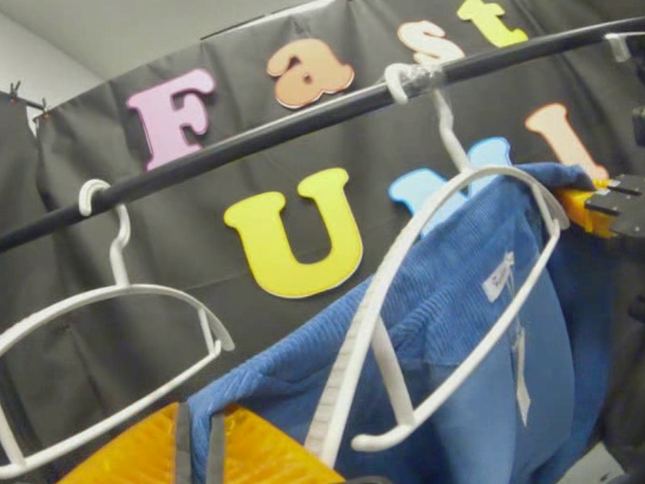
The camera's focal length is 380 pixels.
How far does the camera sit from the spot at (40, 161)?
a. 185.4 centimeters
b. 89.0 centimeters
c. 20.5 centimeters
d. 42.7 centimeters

b. 89.0 centimeters

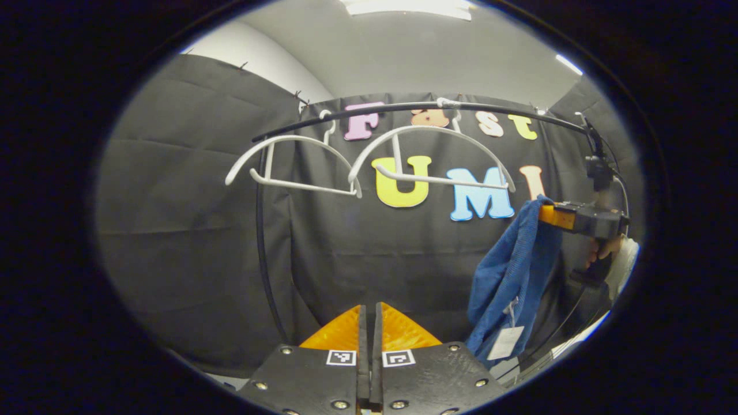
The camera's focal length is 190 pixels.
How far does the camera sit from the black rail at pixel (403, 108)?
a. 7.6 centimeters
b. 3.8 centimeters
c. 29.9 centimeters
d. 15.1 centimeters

c. 29.9 centimeters

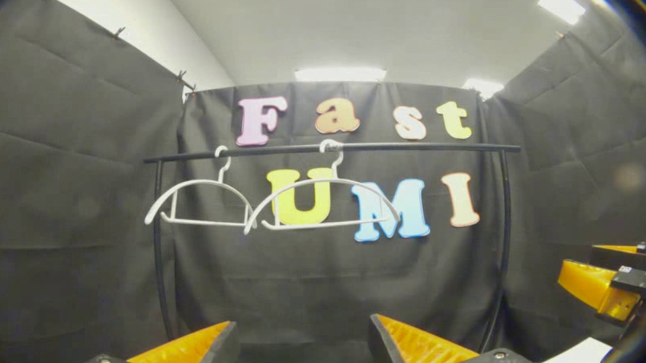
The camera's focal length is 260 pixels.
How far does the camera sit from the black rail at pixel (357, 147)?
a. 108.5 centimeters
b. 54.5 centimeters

b. 54.5 centimeters

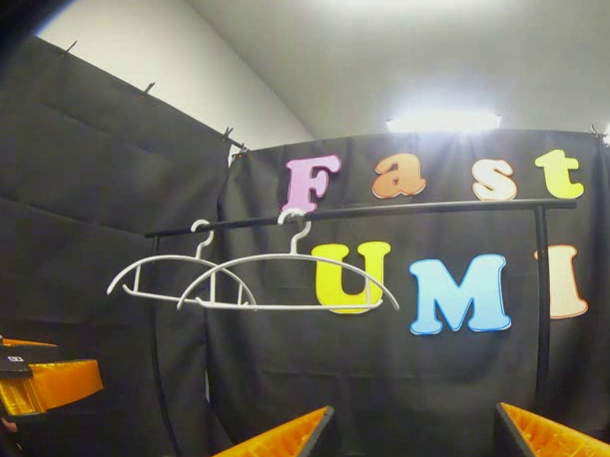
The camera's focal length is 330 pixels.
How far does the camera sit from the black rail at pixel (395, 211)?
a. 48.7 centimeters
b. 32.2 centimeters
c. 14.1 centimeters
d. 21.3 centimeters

a. 48.7 centimeters

